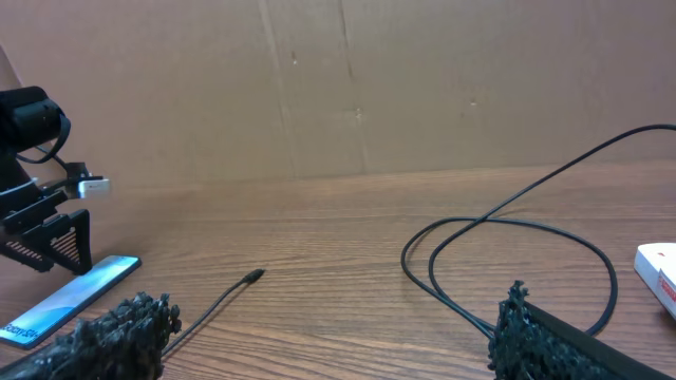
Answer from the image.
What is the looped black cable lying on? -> It is lying on the brown wood-grain surface.
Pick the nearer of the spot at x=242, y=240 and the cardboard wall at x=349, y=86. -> The spot at x=242, y=240
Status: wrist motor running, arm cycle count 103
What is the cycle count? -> 103 cycles
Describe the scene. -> A wooden-looking surface stands in front of a plain brown wall, with a long black cable looping across the right side and a shorter cable end lying nearer the left. At the left, a black gripper-like device is above a flat light-blue object with dark edges, and part of a white object shows at the right edge. Two dark, rough-textured fingertips poke in from the bottom of the view.
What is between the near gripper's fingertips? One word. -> Nothing
